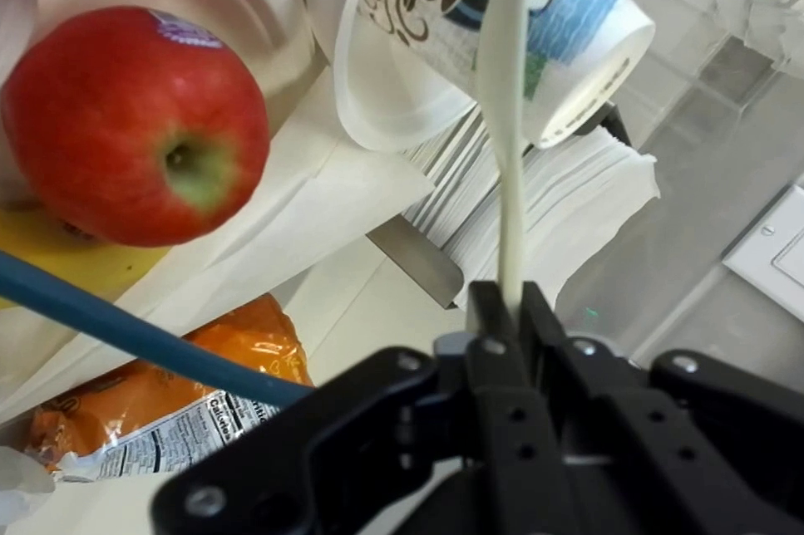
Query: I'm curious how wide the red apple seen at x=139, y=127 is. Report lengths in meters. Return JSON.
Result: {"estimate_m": 0.07}
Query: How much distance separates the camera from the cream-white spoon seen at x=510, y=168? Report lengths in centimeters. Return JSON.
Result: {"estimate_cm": 15}
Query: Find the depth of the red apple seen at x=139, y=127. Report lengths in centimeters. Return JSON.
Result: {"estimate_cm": 16}
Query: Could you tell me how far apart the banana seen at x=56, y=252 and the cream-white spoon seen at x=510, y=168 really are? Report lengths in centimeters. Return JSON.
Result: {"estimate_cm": 16}
